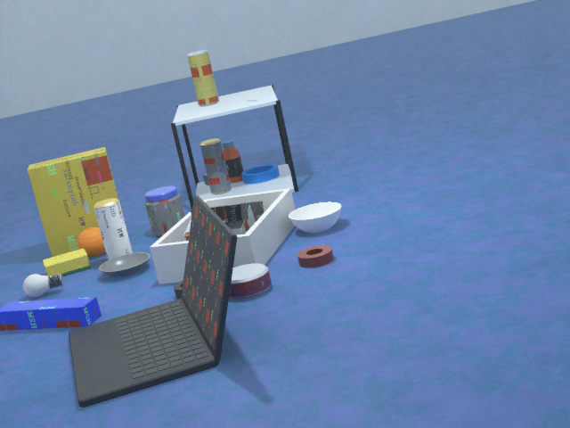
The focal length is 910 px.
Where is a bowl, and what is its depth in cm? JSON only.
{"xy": [315, 211], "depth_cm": 190.5}
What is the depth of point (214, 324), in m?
1.334
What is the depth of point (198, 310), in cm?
144.8
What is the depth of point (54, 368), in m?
1.436
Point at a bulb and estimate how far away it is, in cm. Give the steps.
Location: (41, 283)
Opposite edges: (23, 285), (61, 285)
Size in the image = 61 - 23 = 38 px
True size ≈ 7.3 cm
Depth = focal length × true size / size in the image = 910 × 7.3 / 38 = 174.8 cm
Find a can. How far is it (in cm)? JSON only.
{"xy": [215, 166], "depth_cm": 227.9}
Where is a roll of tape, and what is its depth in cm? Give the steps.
Location: (260, 174)
Opposite edges: (242, 177), (278, 170)
Size in the image = √((278 - 242)² + (177 - 170)²) = 37 px
True size ≈ 9.4 cm
Depth = focal length × true size / size in the image = 910 × 9.4 / 37 = 231.2 cm
